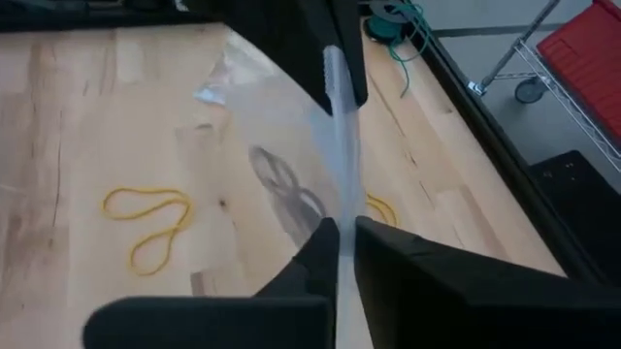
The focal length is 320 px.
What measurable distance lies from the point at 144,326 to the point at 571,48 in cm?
144.0

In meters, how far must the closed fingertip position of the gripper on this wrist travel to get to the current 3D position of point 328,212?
0.20

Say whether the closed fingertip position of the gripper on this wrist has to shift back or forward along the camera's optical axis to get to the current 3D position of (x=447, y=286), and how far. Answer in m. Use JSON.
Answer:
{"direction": "back", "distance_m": 0.059}

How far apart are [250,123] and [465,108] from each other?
0.919 ft

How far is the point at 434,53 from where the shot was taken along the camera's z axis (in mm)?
445

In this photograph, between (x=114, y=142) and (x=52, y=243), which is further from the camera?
(x=114, y=142)

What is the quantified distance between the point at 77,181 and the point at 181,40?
0.22 meters

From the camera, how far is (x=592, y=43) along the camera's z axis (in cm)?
102.2

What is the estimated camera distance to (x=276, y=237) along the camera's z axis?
0.29m

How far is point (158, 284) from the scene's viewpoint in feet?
0.84

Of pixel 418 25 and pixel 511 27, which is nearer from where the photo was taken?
pixel 418 25

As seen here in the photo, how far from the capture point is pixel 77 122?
31.7 cm

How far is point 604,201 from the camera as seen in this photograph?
0.58 meters

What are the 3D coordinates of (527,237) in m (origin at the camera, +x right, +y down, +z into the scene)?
(0.236, 0.068, 0.340)

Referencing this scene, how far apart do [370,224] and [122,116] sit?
33.0 centimetres

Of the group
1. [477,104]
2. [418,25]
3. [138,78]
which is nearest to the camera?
[138,78]

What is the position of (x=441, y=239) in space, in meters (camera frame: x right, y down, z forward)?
(0.132, 0.066, 0.320)

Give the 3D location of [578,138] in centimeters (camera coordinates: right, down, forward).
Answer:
(132.4, -18.7, 154.0)

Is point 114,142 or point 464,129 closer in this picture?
point 114,142

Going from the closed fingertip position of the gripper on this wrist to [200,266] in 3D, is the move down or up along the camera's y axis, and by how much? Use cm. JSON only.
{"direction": "down", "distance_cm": 5.9}

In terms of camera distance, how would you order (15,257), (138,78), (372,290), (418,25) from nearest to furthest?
(372,290) < (15,257) < (138,78) < (418,25)

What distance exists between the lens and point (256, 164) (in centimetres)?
32.8

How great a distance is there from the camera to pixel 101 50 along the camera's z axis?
37.0cm

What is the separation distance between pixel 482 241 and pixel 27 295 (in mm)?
407

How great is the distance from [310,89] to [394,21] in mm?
400

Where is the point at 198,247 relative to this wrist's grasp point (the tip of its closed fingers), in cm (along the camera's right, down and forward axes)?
(-11.1, 4.5, 16.7)

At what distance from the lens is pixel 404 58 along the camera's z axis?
17.99 inches
